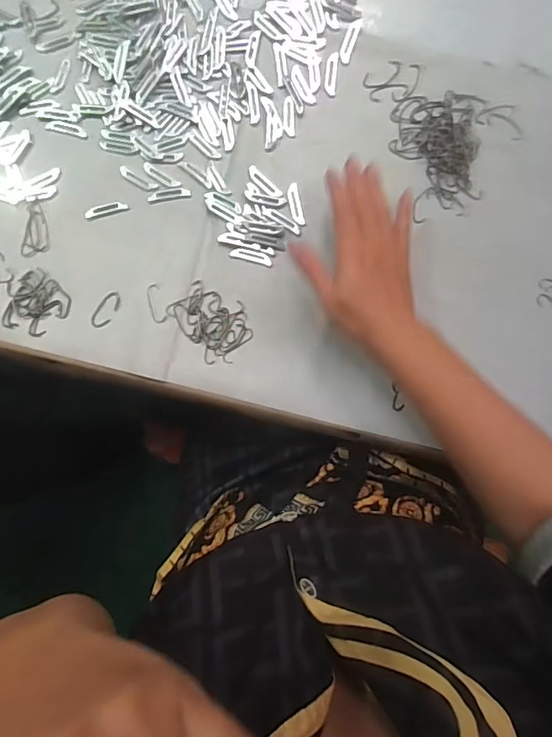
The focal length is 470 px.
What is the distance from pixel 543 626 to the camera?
23.0cm

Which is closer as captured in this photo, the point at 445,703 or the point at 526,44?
the point at 445,703

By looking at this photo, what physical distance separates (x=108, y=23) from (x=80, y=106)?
3.30 inches

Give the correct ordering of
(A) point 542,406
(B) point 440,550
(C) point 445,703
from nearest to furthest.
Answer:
(C) point 445,703, (B) point 440,550, (A) point 542,406

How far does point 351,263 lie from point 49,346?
0.995 ft

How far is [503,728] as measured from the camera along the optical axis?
7.79 inches

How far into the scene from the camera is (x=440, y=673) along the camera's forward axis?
0.216 metres

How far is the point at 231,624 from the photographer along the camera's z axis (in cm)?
28.9

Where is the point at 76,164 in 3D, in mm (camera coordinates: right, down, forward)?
(-197, -202, 465)

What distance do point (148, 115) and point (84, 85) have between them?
0.241ft

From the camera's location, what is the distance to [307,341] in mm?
452

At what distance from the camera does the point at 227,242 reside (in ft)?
1.489

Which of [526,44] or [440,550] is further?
[526,44]

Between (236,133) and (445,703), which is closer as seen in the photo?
(445,703)

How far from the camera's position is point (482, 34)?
446 millimetres

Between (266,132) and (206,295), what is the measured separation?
0.554ft

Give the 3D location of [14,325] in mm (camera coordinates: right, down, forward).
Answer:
(-257, -43, 463)

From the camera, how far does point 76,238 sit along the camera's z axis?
0.466 meters

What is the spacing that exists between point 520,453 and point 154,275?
0.354 m

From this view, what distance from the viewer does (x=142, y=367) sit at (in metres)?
0.460

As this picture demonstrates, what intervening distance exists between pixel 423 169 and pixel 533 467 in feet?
0.944

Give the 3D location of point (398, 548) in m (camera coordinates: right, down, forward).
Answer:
(0.078, 0.115, 0.300)

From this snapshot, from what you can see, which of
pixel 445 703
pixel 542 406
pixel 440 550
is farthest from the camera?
pixel 542 406
